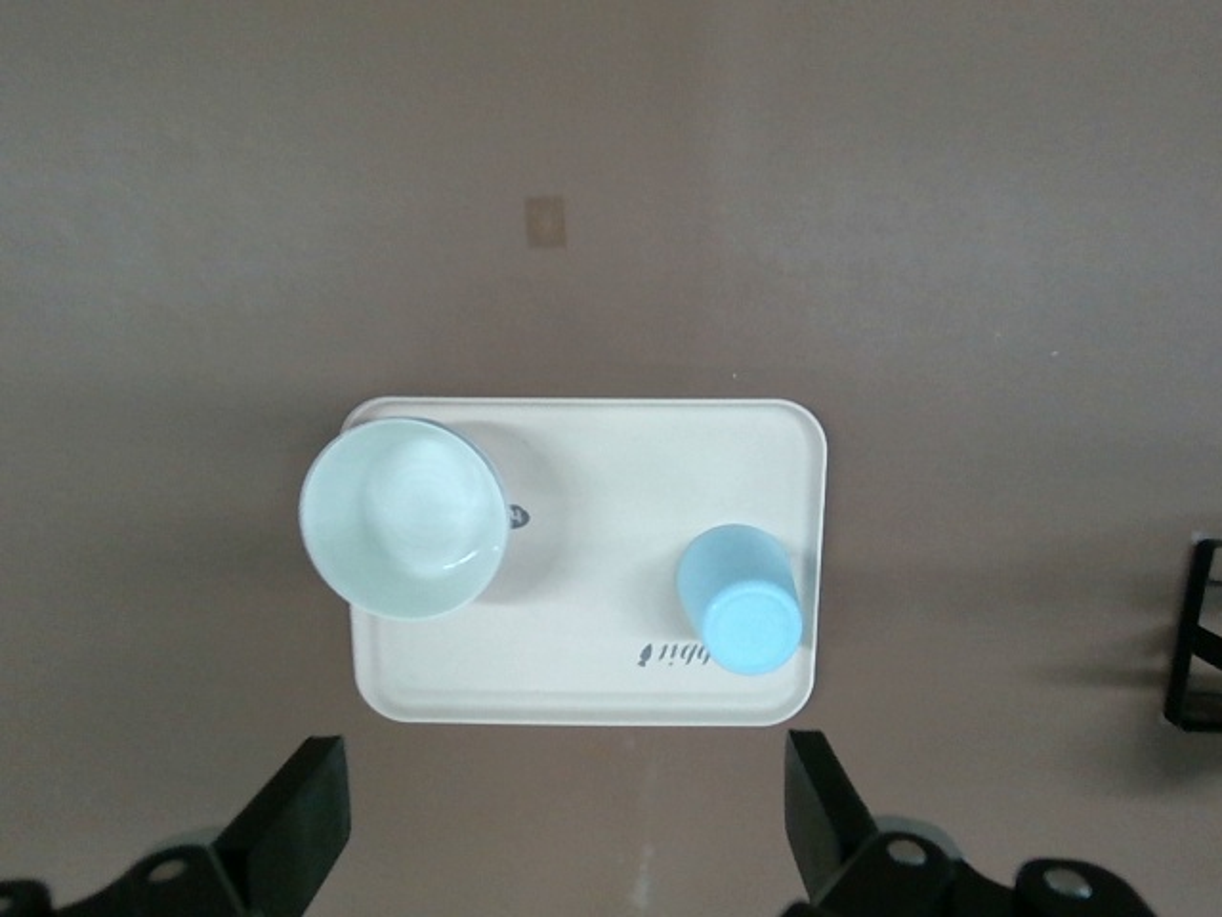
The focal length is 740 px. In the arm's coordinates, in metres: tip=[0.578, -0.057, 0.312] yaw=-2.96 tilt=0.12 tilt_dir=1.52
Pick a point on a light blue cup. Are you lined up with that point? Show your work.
Light blue cup: at (736, 577)
Going straight down, the gripper lands at: (613, 465)
Error right in the image ≈ 0.068 m
Error up in the image ≈ -0.051 m
Image right, in the arm's axes = (cos(yaw), sin(yaw)) = (cos(-2.96), sin(-2.96)) = (-0.984, -0.181)
Image up, in the arm's axes = (-sin(yaw), cos(yaw)) = (0.181, -0.984)
Move = error right × image right + error up × image up = 0.068 × (-0.984, -0.181) + (-0.051) × (0.181, -0.984) = (-0.076, 0.038) m
Target = tip + move = (0.578, -0.057) + (-0.076, 0.038) = (0.502, -0.019) m
Distance to move = √((-0.076)² + 0.038²) = 0.085 m
Lined up (within 0.02 m)? 0.085 ≥ 0.02, so no
